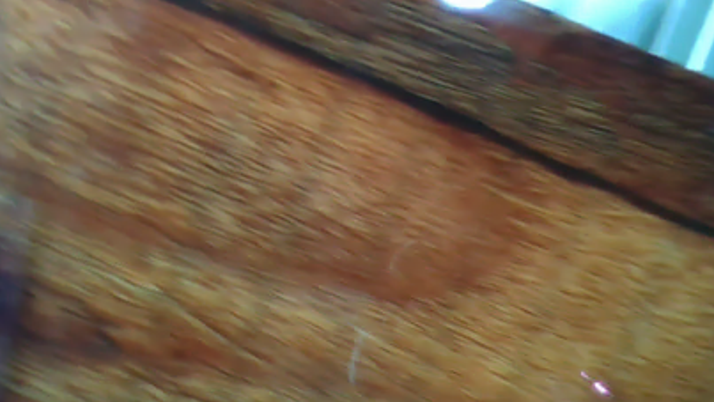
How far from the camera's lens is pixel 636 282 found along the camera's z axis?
1.168 ft

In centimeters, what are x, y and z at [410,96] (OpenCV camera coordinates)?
(2.4, -4.7, 36.2)

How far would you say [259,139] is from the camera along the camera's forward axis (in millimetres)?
367

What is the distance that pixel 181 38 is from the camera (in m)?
0.368

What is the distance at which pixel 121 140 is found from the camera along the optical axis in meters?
0.371

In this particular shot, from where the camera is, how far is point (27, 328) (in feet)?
1.232

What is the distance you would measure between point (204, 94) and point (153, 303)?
0.323 ft

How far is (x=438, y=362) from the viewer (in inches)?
14.29

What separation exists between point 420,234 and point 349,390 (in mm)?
78

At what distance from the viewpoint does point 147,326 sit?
1.220 ft

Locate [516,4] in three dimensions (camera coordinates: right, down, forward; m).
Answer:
(0.072, -0.089, 0.358)

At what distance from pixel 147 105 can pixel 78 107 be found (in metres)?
0.031

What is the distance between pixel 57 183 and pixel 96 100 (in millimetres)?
42

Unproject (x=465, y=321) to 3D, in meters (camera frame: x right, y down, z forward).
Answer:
(0.049, 0.055, 0.362)

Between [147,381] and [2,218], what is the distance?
0.327 ft

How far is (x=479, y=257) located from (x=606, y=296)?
60 millimetres

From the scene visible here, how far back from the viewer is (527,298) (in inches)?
14.16

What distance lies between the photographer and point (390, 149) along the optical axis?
36.3cm
